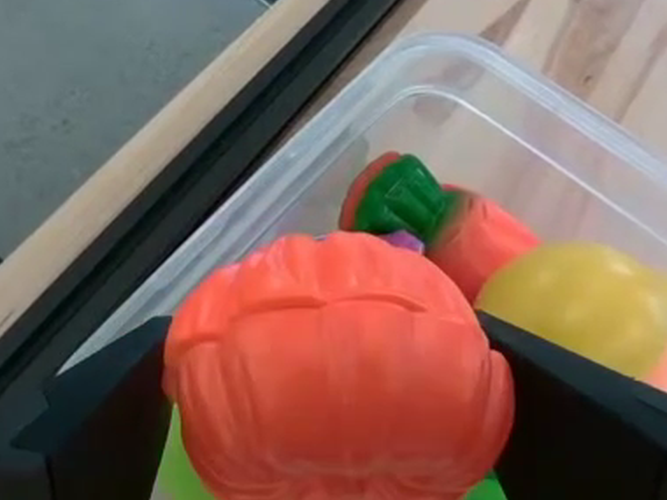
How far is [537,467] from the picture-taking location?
0.084m

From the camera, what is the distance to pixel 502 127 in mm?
257

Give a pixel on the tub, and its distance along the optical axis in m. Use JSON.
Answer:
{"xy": [537, 85], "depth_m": 0.173}

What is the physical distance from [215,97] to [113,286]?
0.293 feet

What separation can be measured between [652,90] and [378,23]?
0.133 m

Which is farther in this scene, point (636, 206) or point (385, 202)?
point (636, 206)

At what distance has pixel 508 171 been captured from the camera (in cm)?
24.7

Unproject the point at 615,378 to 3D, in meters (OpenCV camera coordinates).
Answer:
(0.037, 0.017, 0.080)

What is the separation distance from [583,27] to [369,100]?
18.0 centimetres

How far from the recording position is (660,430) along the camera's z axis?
0.066m

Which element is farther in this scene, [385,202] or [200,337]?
[385,202]

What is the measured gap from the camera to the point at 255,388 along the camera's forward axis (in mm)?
76

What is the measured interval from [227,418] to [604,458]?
0.046 m

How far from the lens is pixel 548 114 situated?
172 millimetres

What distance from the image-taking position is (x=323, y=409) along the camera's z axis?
76 mm

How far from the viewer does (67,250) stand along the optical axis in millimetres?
185

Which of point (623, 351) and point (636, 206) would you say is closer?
point (623, 351)

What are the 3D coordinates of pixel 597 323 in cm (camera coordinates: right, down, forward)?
(6.4, 1.8, 14.8)
